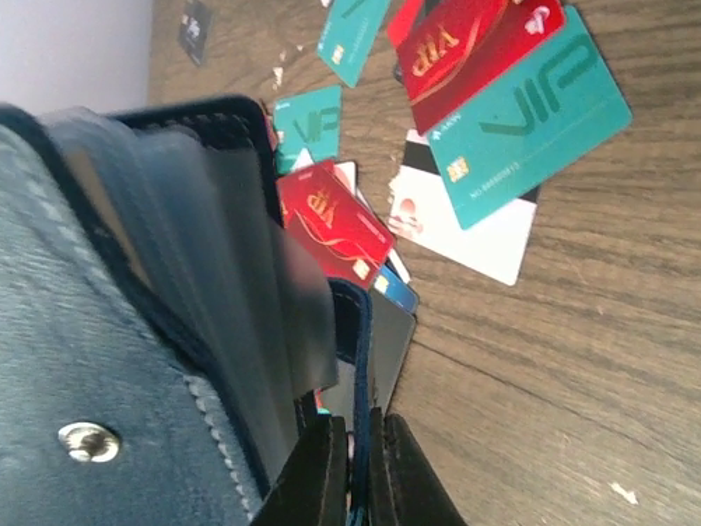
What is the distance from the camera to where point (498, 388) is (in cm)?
23.4

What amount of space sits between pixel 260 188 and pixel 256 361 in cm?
2.8

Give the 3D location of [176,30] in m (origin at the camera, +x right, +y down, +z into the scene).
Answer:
(-0.189, -0.253, 0.583)

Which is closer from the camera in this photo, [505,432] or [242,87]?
[505,432]

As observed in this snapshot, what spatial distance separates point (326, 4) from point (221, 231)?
0.992ft

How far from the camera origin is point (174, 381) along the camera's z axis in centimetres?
7.7

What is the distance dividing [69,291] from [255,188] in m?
0.031

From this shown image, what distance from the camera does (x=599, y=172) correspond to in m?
0.195

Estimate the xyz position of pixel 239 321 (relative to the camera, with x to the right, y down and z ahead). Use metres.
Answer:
(-0.017, 0.009, 0.086)

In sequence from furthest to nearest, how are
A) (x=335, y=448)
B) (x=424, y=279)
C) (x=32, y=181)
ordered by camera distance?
(x=424, y=279) > (x=335, y=448) > (x=32, y=181)

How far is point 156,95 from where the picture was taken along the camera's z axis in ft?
2.109

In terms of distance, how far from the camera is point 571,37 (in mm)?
201

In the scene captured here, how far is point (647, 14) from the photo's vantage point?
0.591ft

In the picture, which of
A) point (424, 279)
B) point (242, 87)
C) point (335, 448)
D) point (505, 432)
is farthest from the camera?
point (242, 87)

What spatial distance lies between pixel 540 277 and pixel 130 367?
176 millimetres

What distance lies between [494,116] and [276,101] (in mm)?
208

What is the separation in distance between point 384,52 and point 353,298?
215mm

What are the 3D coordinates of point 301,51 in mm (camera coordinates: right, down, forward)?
(-33, -143, 364)

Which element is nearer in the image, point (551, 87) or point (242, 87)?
point (551, 87)

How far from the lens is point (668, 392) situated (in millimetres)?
177

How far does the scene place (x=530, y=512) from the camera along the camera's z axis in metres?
0.221

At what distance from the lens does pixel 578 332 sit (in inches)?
7.99

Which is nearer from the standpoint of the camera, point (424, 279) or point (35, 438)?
point (35, 438)
